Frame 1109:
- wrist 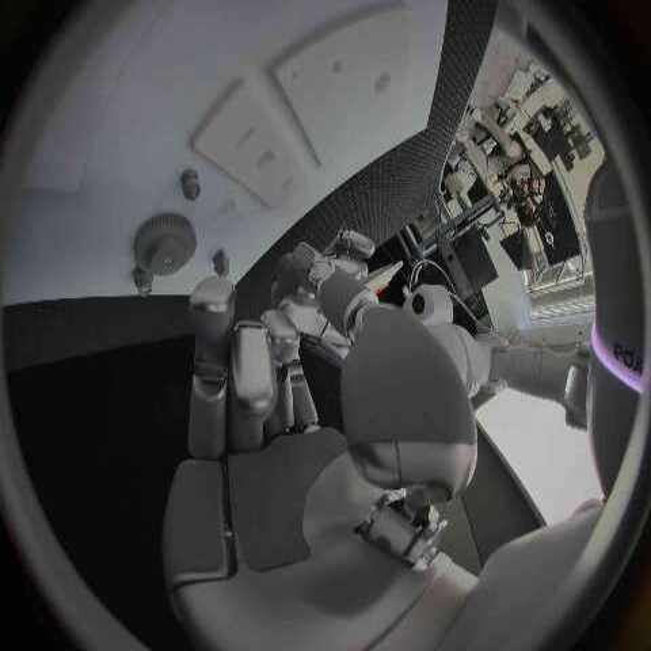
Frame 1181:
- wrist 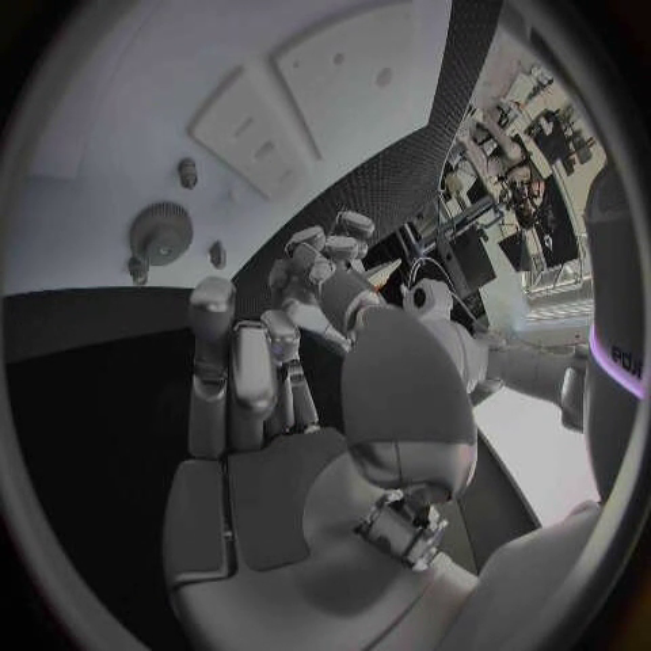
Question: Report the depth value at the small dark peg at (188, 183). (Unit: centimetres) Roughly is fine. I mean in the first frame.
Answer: 10 cm

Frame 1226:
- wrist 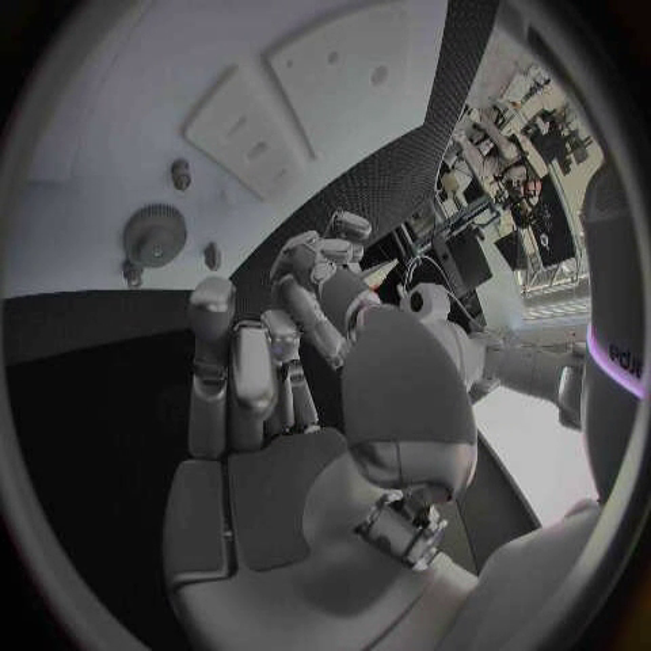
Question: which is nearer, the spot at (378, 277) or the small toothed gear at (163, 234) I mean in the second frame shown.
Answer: the small toothed gear at (163, 234)

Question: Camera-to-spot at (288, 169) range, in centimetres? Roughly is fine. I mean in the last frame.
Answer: 16 cm

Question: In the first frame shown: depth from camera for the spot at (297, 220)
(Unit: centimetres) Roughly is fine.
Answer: 25 cm

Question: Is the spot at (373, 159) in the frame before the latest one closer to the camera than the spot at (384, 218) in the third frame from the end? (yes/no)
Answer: yes

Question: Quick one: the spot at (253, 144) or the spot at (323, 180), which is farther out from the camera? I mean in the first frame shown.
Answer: the spot at (323, 180)

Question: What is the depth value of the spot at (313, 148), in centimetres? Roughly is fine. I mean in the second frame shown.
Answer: 15 cm

